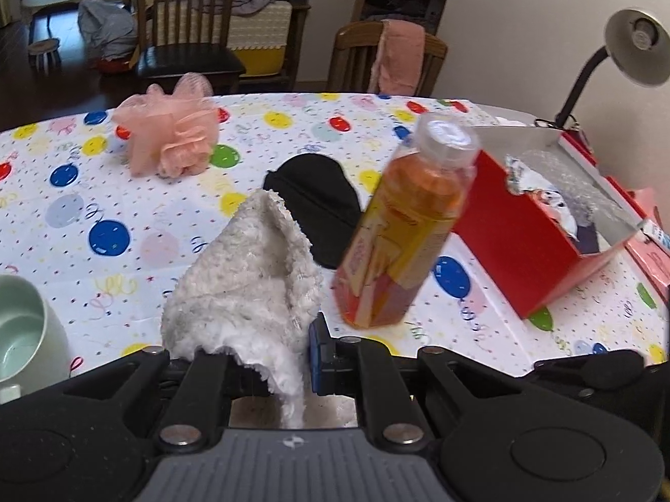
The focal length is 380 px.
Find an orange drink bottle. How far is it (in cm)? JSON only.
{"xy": [408, 223], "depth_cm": 23.7}
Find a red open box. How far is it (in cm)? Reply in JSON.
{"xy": [530, 239], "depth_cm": 32.8}
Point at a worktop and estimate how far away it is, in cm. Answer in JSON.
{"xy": [42, 208], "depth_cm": 35.6}
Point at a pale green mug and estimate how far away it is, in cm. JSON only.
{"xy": [4, 335], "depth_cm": 23.0}
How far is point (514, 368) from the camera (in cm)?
30.6
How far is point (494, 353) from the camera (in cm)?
31.6
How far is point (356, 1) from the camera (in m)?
1.90
